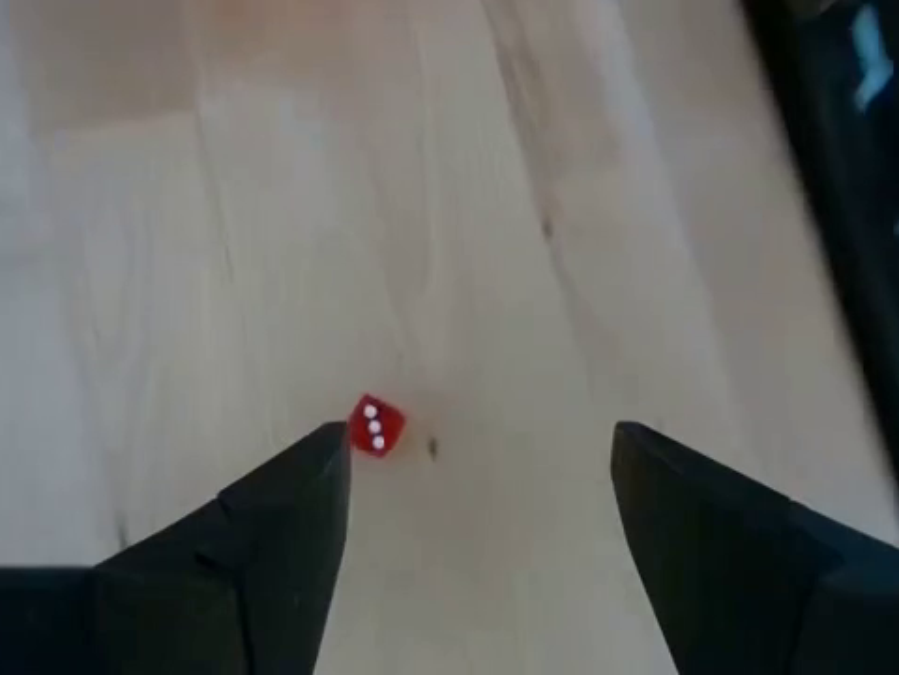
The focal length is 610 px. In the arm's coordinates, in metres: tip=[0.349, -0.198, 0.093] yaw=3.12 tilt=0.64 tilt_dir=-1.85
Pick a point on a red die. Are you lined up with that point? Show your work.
Red die: pixel (379, 420)
Going straight down, the gripper lands at: (399, 478)
Offset right in the picture ≈ -0.007 m
Offset up in the picture ≈ 0.018 m
Picture right, in the arm's axes = (cos(yaw), sin(yaw)) = (cos(3.12), sin(3.12)) = (-1.000, 0.022)
Picture up, in the arm's axes = (-sin(yaw), cos(yaw)) = (-0.022, -1.000)
Move = offset right * picture right + offset up * picture up = -0.007 * (-1.000, 0.022) + 0.018 * (-0.022, -1.000) = (0.007, -0.018) m
New position = tip + move = (0.349, -0.198) + (0.007, -0.018) = (0.356, -0.216) m
Length of the move = sqrt(0.007^2 + (-0.018)^2) = 0.019 m
Lined up (within 0.02 m)? 0.019 < 0.02, so yes
